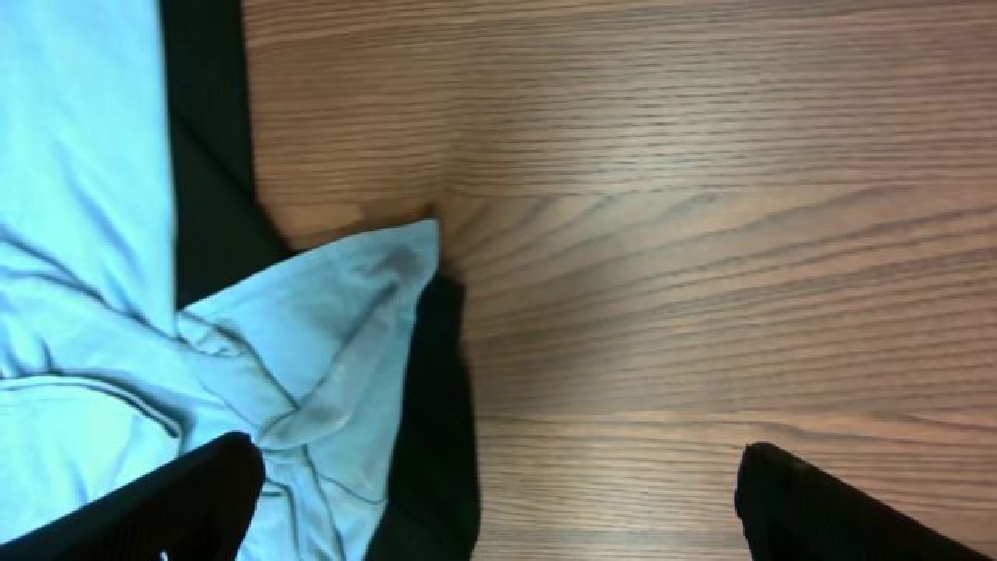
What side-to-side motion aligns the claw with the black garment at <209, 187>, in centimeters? left 15.3 cm
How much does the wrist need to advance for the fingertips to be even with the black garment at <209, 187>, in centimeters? 18.9 cm
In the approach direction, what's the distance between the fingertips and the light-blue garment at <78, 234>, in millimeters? 186 mm
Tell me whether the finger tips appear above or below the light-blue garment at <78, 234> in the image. below
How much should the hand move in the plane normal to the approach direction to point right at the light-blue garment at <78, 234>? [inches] left 9.1 in / down 1.0 in
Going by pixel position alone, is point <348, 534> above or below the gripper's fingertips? below
